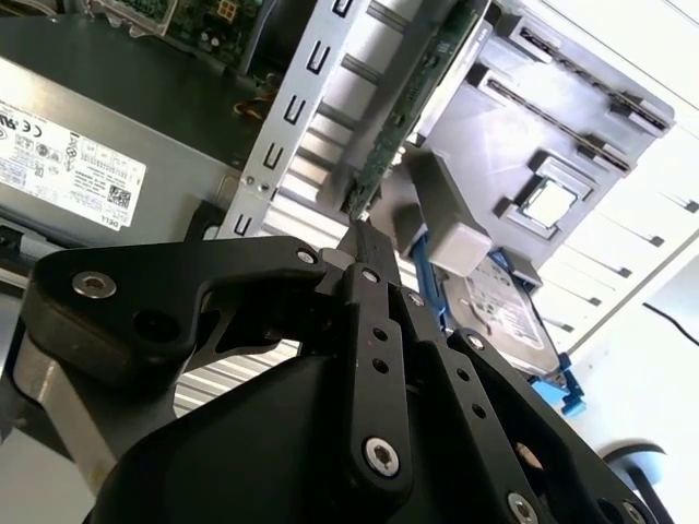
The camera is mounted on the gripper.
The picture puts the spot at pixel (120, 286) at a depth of 74 mm.
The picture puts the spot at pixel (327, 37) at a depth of 161 mm.
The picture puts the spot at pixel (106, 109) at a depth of 191 mm.
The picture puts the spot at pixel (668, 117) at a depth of 310 mm.
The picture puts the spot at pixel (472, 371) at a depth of 96 mm.
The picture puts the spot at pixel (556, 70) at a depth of 315 mm.
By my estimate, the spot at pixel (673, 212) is 382 mm from the camera.
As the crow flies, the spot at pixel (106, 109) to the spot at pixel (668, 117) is 362 mm.
